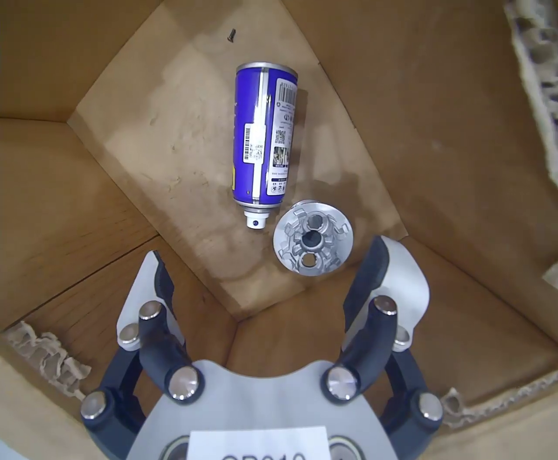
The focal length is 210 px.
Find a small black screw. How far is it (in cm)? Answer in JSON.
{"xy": [232, 34], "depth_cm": 16.1}
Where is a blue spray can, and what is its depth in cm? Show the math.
Position in the image: (263, 144)
Edges: (261, 228), (267, 62)
Span in the image = √((267 - 261)² + (228 - 62)²) = 166 px
Physical span ≈ 12.1 cm
Distance from the camera = focal length · physical span / span in the image = 210 · 12.1 / 166 = 15.3 cm
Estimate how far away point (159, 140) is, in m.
0.197
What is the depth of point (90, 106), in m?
0.191
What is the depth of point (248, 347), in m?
0.215
